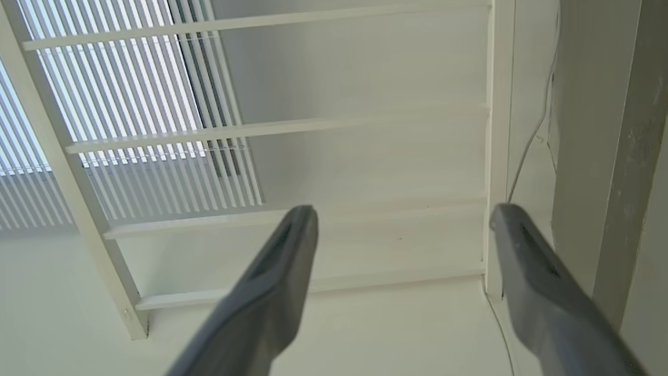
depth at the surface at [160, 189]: 111 centimeters
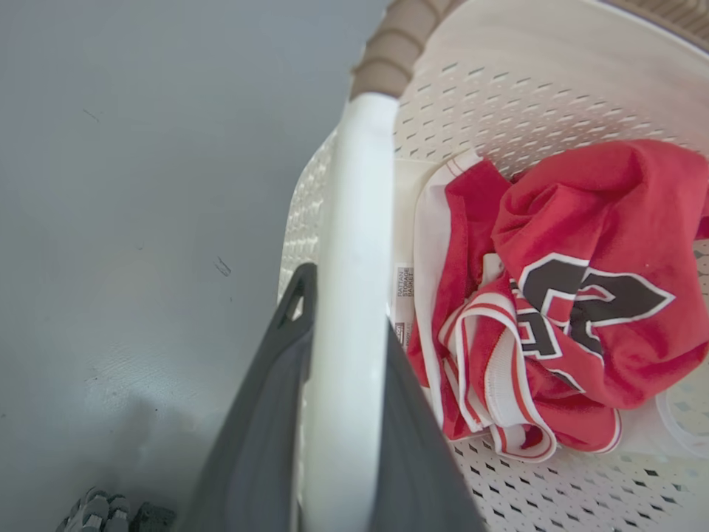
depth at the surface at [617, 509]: 19 centimeters
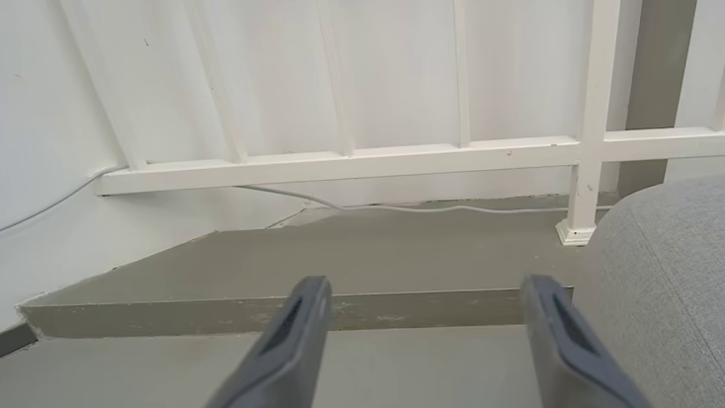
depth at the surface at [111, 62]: 90 centimeters
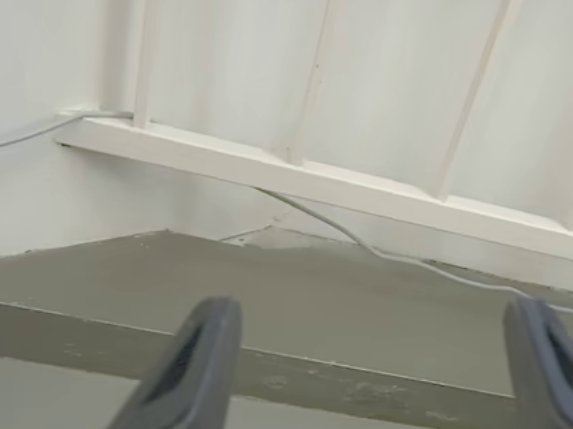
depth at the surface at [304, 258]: 104 centimeters
